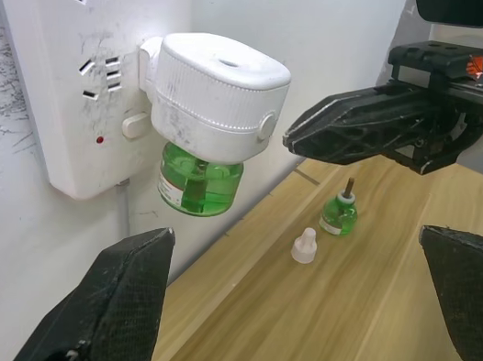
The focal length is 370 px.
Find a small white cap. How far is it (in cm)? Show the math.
Pixel: (304, 247)
Edge pixels: (292, 245), (317, 245)
Apparent size = 317 − 292 = 25 px
Actual size ≈ 2.8 cm
Depth = focal length × actual size ÷ apparent size = 370 × 2.8 ÷ 25 = 41.4 cm
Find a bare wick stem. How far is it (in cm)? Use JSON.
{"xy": [349, 186], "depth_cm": 42.6}
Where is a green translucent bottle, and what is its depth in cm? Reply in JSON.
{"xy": [201, 183], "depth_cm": 17.8}
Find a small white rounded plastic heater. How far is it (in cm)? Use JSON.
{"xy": [216, 96], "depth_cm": 14.4}
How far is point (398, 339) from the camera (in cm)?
36.0
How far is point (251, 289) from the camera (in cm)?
38.2
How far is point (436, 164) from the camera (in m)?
0.184
